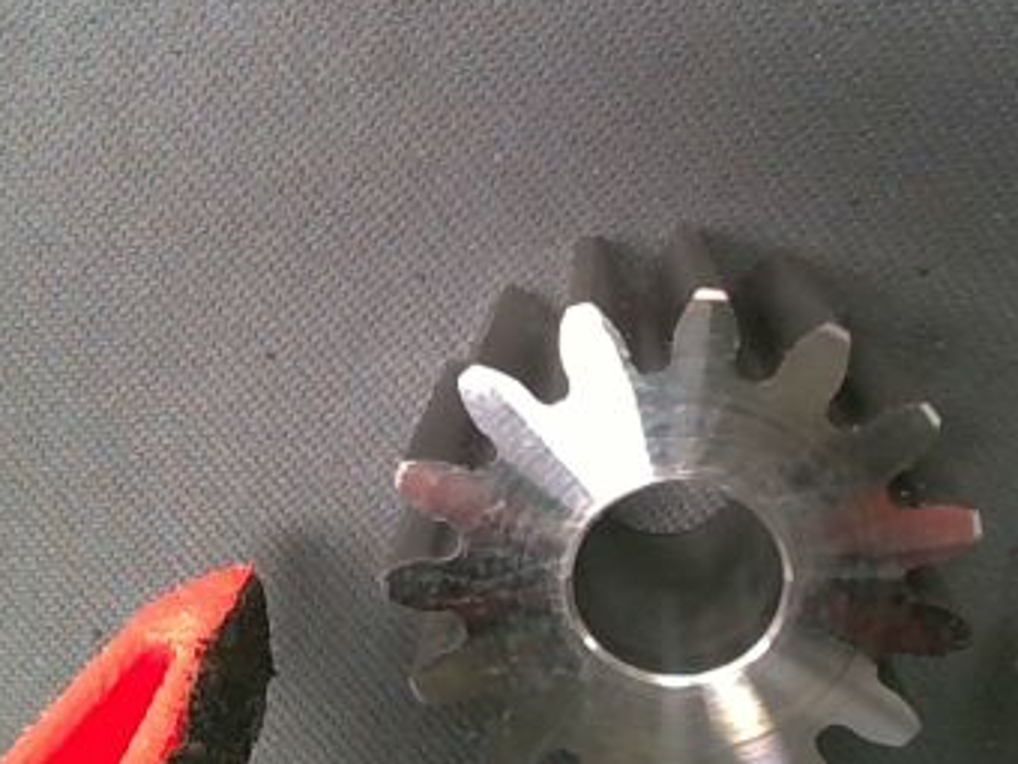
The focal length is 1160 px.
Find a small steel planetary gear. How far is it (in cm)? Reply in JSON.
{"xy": [666, 579], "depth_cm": 9.8}
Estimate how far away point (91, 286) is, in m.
0.104
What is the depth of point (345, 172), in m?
0.100
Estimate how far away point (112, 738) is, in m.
0.077
